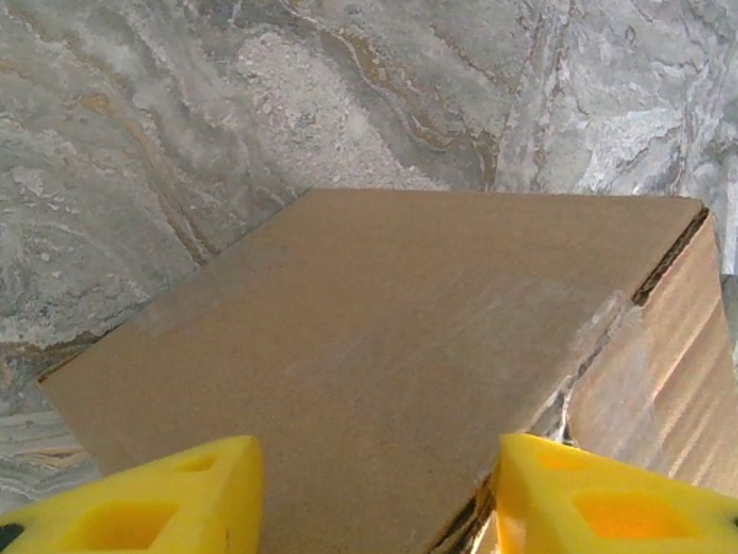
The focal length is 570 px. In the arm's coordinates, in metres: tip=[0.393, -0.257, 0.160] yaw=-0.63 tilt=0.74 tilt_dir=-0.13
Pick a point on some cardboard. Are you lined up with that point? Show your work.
Cardboard: at (370, 335)
Where the gripper would land, going straight down: (223, 372)
Gap right in the image ≈ 0.028 m
Gap up in the image ≈ 0.009 m
Image right, in the arm's axes = (cos(yaw), sin(yaw)) = (cos(-0.63), sin(-0.63)) = (0.808, -0.589)
Image up, in the arm's axes = (-sin(yaw), cos(yaw)) = (0.589, 0.808)
Move = gap right × image right + gap up × image up = 0.028 × (0.808, -0.589) + 0.009 × (0.589, 0.808) = (0.028, -0.009) m
Target = tip + move = (0.393, -0.257) + (0.028, -0.009) = (0.421, -0.266) m
Length of the move = √(0.028² + (-0.009)²) = 0.029 m
Lined up (within 0.02 m)? 0.029 ≥ 0.02, so no
